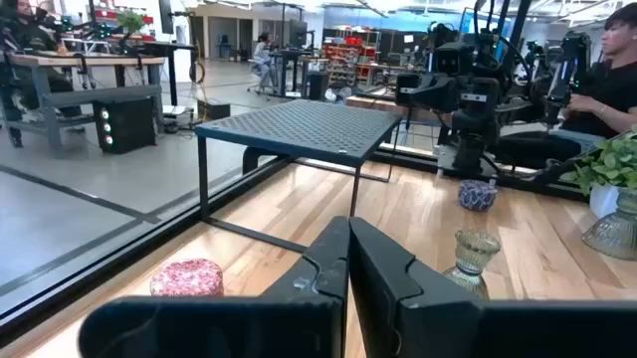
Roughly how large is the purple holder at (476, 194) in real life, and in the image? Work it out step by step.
Real size ≈ 5.9 cm
Opposite edges: (459, 191), (493, 200)
Size in the image = sqrt((493 - 459)^2 + (200 - 191)^2) = 35 px
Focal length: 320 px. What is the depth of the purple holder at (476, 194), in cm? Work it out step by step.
Distance from the camera = focal length * real size / size in the image = 320 * 5.9 / 35 = 53.9 cm
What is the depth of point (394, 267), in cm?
7.0
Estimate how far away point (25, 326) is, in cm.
27.3
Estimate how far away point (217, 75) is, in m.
3.982
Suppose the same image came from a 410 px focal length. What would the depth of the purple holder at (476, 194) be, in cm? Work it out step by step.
Distance from the camera = focal length * real size / size in the image = 410 * 5.9 / 35 = 69.1 cm
